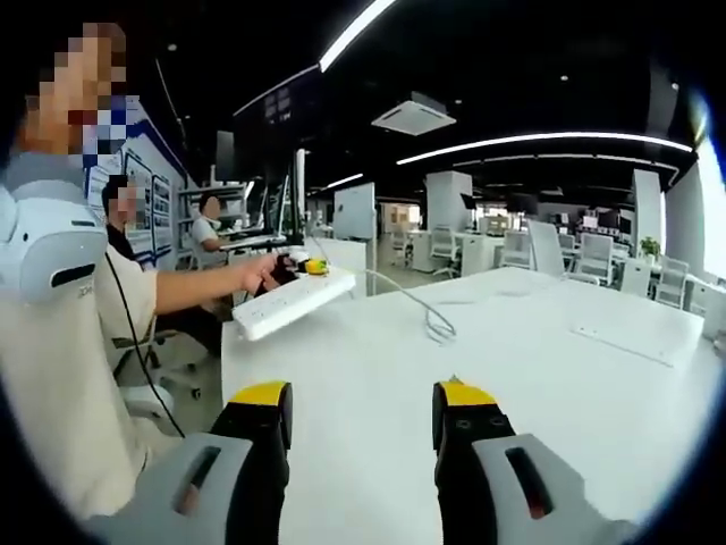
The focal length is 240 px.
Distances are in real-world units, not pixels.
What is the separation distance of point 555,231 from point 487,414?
180.3 centimetres

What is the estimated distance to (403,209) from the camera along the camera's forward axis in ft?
18.705

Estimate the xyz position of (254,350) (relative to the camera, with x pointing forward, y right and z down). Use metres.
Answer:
(0.350, -0.176, 0.120)

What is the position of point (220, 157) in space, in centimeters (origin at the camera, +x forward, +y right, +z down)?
(114.0, -86.6, -72.9)

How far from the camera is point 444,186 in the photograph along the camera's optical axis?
18.425ft

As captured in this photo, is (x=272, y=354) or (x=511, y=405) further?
(x=272, y=354)

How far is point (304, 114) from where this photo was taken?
76.1 centimetres

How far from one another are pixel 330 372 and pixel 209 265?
2166 millimetres

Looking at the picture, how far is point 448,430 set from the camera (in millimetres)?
68

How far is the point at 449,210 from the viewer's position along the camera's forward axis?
18.650 feet

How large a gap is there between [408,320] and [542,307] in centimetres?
37.9

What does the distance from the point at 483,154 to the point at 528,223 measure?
4.616 m

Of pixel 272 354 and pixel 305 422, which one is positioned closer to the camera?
pixel 305 422

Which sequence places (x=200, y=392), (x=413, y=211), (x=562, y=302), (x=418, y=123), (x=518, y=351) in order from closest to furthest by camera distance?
(x=518, y=351), (x=562, y=302), (x=200, y=392), (x=418, y=123), (x=413, y=211)

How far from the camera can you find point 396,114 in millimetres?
2690

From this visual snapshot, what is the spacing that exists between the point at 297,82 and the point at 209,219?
5.856ft

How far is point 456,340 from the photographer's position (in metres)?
0.385

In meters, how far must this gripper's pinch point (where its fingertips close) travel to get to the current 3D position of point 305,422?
0.143

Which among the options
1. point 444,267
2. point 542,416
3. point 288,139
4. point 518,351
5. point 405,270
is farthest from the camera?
point 405,270

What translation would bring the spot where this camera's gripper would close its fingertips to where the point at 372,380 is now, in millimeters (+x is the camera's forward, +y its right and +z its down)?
(159, 2, 78)

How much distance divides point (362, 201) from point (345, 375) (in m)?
2.409

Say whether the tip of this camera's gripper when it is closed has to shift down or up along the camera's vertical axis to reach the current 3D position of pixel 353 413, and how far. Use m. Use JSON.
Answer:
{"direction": "down", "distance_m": 0.091}

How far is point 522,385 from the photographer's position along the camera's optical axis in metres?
0.239

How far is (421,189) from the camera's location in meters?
5.813

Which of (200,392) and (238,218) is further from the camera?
(238,218)

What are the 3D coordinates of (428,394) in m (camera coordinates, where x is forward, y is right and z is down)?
(0.253, 0.078, 0.140)

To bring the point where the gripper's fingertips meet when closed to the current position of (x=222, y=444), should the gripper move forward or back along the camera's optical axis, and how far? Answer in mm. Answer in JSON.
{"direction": "back", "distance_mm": 70}
